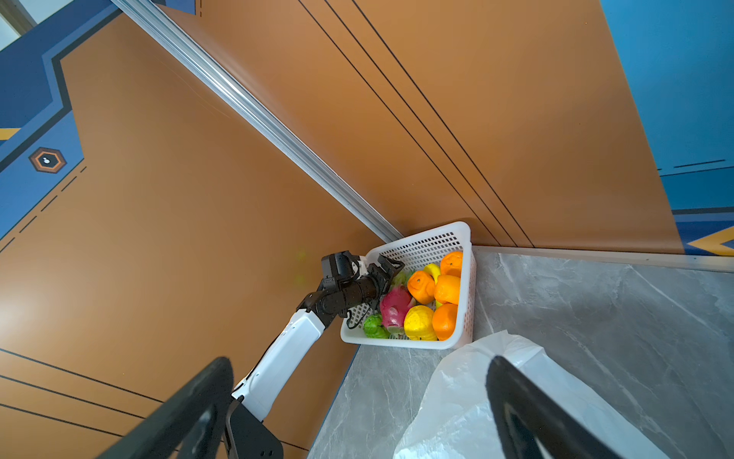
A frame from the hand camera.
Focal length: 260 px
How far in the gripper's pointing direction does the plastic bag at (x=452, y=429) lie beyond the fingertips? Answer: 6.7 cm
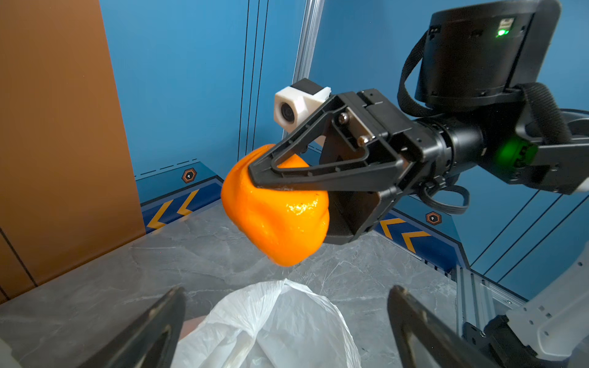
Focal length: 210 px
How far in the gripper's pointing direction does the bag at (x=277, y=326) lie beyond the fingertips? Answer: 14.4 cm
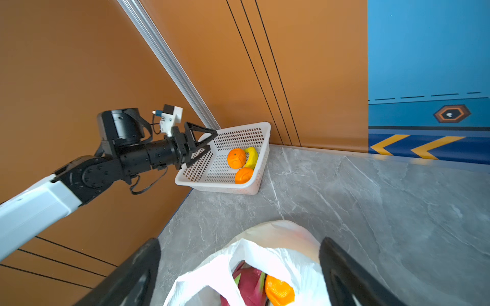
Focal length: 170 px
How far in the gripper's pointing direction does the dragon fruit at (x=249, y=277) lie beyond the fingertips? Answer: 14.1 cm
